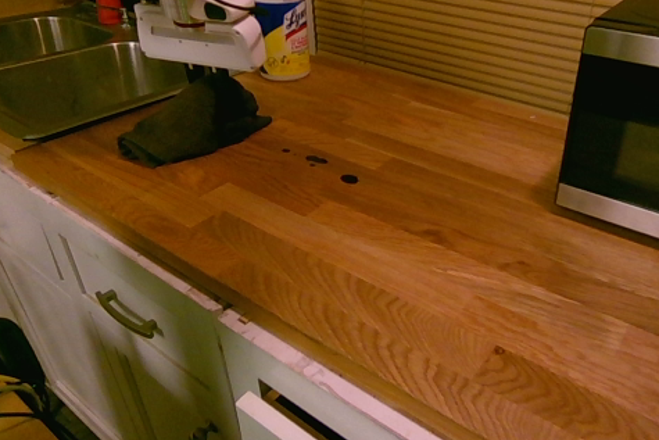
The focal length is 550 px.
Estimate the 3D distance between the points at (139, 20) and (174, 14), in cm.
9.3
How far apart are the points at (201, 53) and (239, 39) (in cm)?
7.5
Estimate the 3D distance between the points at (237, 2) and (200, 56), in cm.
11.0
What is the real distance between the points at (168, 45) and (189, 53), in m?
0.035
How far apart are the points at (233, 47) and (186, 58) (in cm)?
9.0
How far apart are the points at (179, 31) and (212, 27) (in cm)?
7.2
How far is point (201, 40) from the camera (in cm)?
79.6
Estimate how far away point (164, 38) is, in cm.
81.4
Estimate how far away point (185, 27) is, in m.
0.774
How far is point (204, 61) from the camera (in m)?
0.815
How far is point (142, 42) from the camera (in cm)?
83.0
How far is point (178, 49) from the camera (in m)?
0.817
